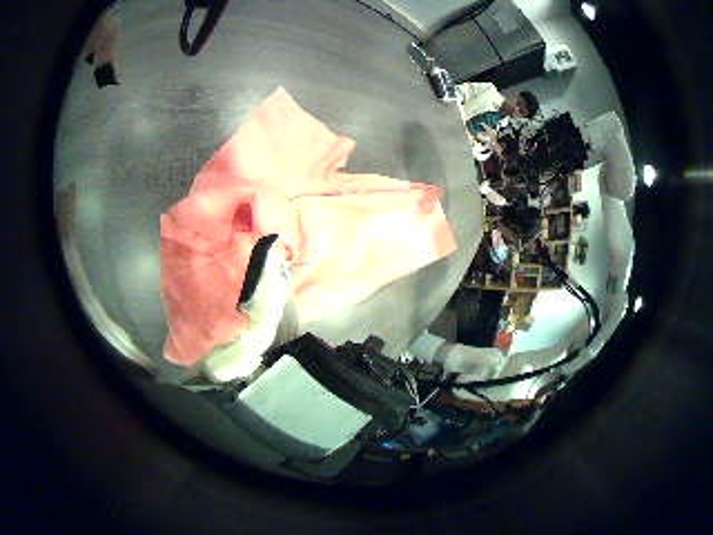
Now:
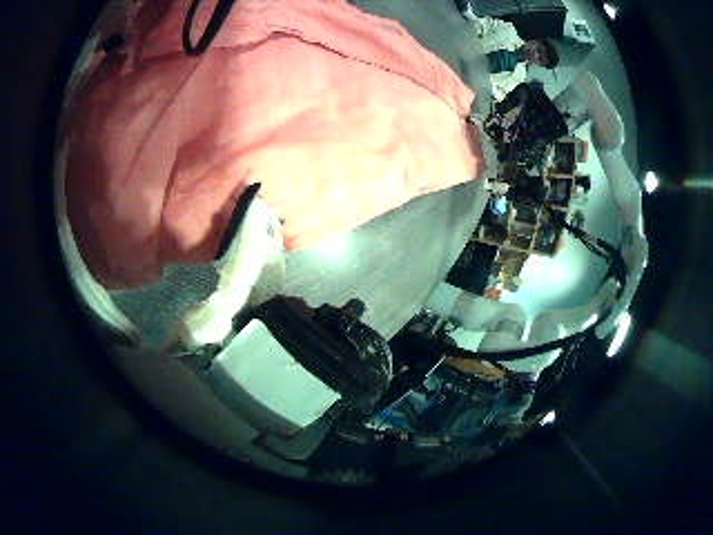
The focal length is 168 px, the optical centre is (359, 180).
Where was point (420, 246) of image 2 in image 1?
[392, 312]
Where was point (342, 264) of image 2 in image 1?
[339, 323]
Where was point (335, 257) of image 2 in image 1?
[335, 320]
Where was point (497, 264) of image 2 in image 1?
[506, 307]
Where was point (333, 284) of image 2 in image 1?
[334, 333]
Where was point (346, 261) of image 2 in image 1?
[341, 322]
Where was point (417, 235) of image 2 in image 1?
[390, 305]
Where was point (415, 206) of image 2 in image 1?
[386, 288]
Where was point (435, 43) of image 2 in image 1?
[404, 165]
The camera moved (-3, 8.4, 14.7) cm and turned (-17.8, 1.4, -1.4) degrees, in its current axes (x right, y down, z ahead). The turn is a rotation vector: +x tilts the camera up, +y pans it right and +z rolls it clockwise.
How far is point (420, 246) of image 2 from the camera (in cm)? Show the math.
Match in image 1: (392, 312)
Lens distortion: too large to triangulate
Depth ~ 22.8 cm
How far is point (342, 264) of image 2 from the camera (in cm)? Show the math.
Match in image 1: (339, 323)
Lens distortion: too large to triangulate
Depth ~ 14.6 cm
